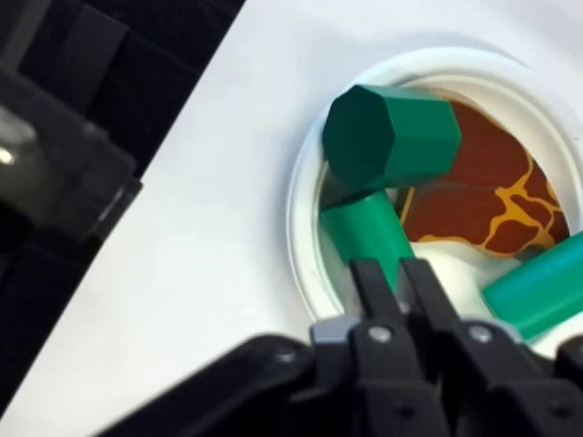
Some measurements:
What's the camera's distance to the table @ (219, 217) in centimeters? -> 30.1 centimetres.
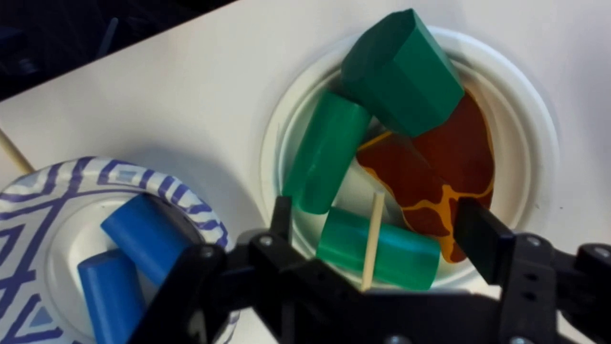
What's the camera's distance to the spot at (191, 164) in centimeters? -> 22.7 centimetres.
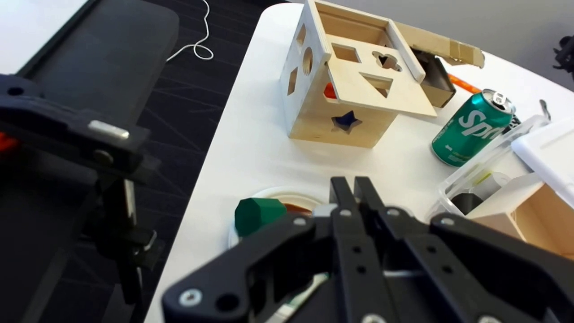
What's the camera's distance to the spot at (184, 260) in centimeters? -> 32.4 centimetres.
